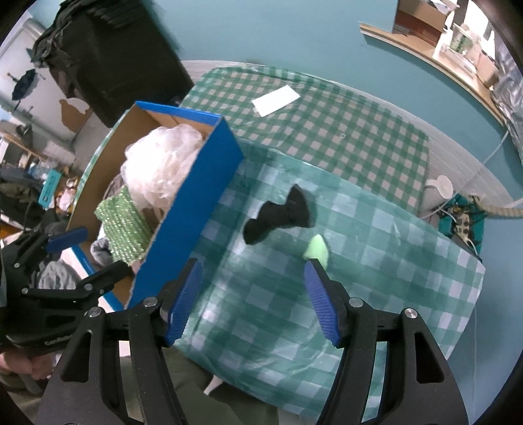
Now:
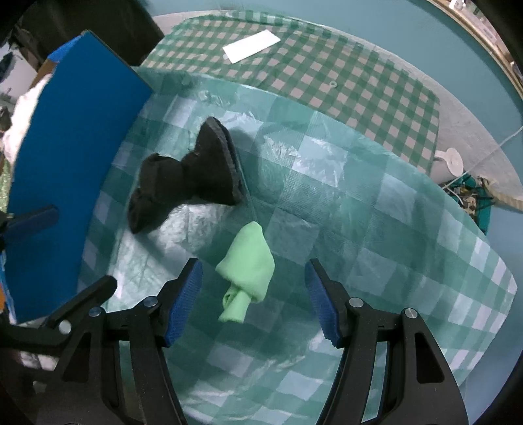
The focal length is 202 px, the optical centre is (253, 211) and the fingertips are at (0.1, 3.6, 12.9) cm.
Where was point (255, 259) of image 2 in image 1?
[320, 251]
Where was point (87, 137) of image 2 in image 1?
[212, 184]
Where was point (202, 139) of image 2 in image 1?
[293, 195]
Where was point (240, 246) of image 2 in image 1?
[313, 245]
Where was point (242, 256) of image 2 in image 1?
[317, 249]
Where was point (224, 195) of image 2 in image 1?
[304, 223]
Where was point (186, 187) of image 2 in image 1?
[288, 218]
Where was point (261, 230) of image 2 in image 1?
[321, 238]
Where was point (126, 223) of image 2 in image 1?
[239, 239]
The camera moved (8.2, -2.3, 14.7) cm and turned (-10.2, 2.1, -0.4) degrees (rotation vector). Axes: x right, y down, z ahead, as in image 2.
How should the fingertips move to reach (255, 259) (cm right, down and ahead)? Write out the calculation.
In image 1: (320, 251)
Lens distortion: too large to triangulate
Depth by eye ≈ 11.9 cm
Right of the camera = (x - centre x) × depth / focal length = (255 - 253) × 11.9 / 202 = 0.1 cm
Down from the camera = (y - centre y) × depth / focal length = (259 - 211) × 11.9 / 202 = 2.8 cm
From the fingertips = (right, down, depth) - fingertips = (0.1, 2.8, 11.9) - (0.1, 3.6, 12.9) = (0.0, -0.8, -1.0) cm
Between the fingers? yes
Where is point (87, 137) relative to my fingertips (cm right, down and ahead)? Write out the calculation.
In image 1: (212, 184)
Lens distortion: too large to triangulate
Depth by eye ≈ 12.8 cm
Right of the camera ≈ -15.1 cm
Down from the camera ≈ -6.8 cm
From the fingertips = (right, down, depth) - fingertips = (-15.1, -6.8, 12.8) - (0.1, 3.6, 12.9) = (-15.2, -10.4, -0.1) cm
Between the fingers? no
